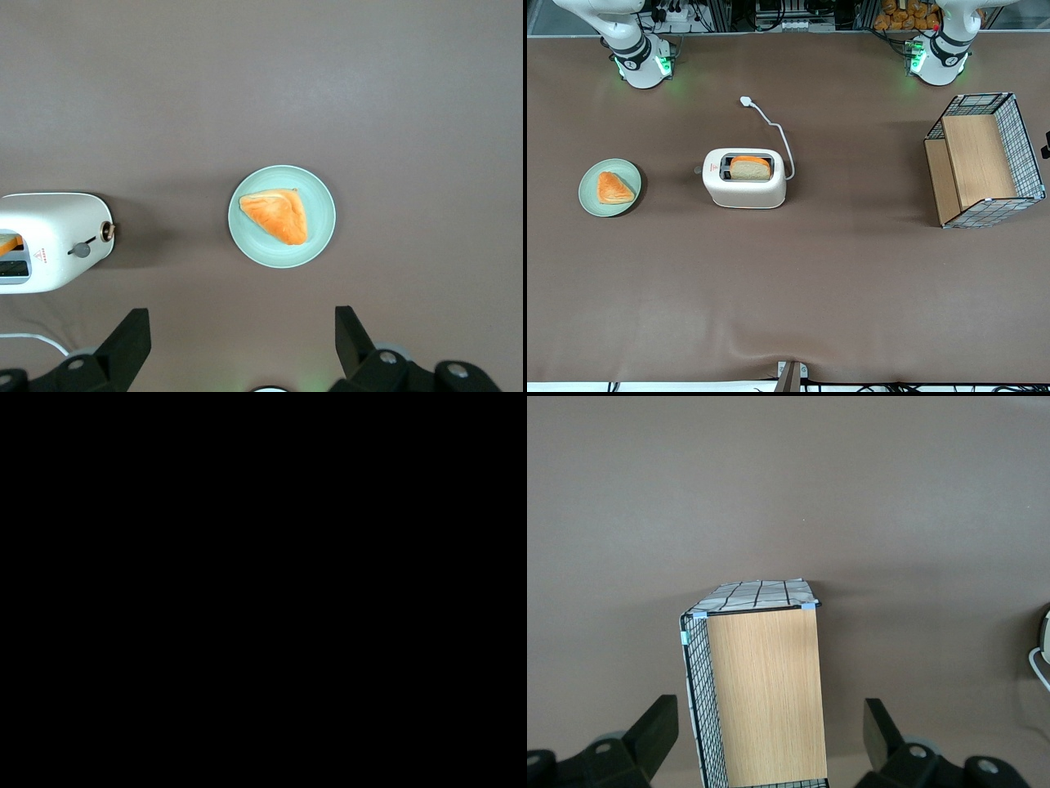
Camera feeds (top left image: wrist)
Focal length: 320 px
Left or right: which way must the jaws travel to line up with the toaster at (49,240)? left
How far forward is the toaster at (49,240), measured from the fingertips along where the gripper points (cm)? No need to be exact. 30
